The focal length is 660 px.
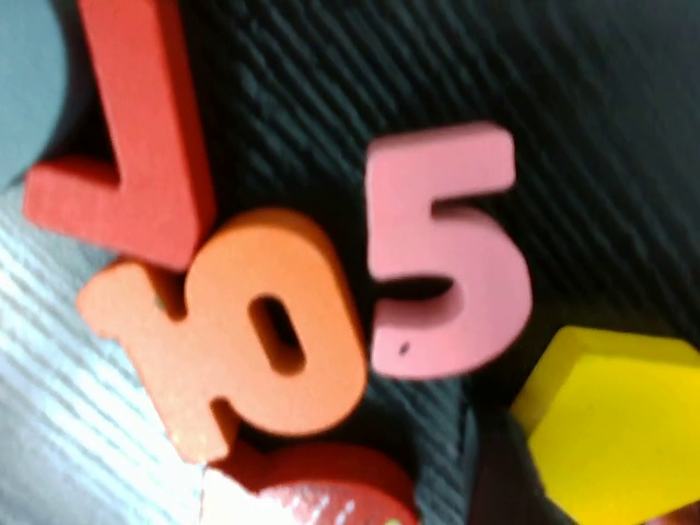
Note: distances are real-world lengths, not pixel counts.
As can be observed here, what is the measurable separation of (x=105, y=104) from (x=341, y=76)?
0.034 meters

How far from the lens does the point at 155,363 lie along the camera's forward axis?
10.3 cm

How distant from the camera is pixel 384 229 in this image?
0.092 meters

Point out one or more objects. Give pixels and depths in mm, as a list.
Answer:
- red fish (318, 486): 110 mm

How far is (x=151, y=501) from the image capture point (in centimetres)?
12.9

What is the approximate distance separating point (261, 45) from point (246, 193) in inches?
0.88

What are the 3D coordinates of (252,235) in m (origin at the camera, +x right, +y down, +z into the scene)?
(-0.013, -0.005, 0.096)

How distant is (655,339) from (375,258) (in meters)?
0.051

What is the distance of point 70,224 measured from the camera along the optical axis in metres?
0.097

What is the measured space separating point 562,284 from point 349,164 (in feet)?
0.133

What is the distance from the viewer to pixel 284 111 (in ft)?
0.331

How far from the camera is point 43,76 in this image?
8.9 cm

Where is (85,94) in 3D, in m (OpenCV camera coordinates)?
(-0.036, -0.025, 0.095)

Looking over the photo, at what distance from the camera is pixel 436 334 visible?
9.8 centimetres

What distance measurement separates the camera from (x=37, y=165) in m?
0.094
